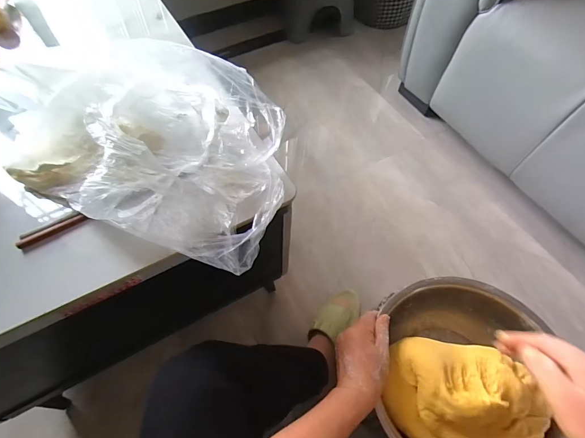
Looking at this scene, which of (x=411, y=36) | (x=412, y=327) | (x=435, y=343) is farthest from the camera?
(x=411, y=36)

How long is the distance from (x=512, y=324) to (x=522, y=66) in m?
0.717

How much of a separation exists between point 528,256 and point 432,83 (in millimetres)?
586

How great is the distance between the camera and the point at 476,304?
0.512 m

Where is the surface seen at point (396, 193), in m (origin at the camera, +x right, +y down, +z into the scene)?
(0.307, -0.076, 0.970)

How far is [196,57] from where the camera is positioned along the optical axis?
0.468 metres

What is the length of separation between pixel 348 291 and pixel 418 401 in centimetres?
34.7

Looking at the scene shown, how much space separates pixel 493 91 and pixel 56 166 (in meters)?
1.036

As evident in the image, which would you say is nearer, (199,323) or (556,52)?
(199,323)

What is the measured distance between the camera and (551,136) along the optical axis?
80.3cm

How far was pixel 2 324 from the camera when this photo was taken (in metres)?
0.371

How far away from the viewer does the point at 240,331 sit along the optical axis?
77.6cm

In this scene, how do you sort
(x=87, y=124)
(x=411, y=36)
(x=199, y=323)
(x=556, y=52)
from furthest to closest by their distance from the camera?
(x=411, y=36) > (x=556, y=52) > (x=199, y=323) > (x=87, y=124)

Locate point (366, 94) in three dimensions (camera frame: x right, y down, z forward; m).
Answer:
(0.263, -0.446, 1.174)

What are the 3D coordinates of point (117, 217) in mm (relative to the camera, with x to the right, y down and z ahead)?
(-197, -2, 346)

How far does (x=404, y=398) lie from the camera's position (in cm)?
42.0

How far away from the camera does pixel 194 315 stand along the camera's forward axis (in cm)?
61.2

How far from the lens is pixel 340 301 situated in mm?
712

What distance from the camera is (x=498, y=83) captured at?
89.8cm

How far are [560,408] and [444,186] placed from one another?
789 millimetres

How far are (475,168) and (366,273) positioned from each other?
499mm

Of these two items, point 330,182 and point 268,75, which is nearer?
point 330,182

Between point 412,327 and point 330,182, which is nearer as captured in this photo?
point 412,327
